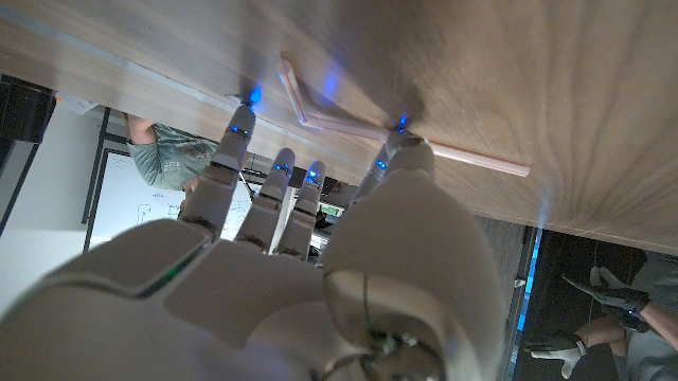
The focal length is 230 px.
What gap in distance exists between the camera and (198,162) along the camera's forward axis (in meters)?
1.39
